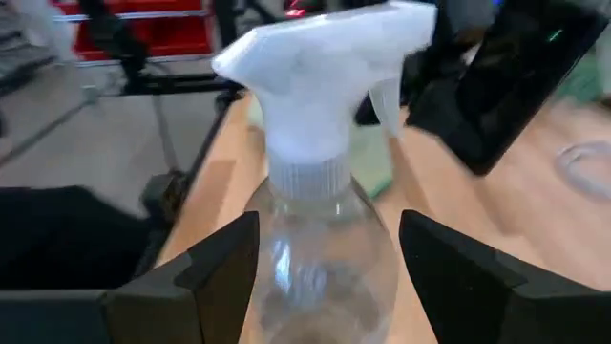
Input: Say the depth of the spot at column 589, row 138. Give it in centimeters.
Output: 53.5 cm
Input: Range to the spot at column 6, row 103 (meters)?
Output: 2.737 m
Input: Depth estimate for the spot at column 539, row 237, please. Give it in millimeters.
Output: 354 mm
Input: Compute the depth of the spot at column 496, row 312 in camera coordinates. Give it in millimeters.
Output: 61 mm
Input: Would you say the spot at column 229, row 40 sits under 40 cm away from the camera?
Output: no
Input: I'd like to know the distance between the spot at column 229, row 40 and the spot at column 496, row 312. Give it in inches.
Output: 28.1 in
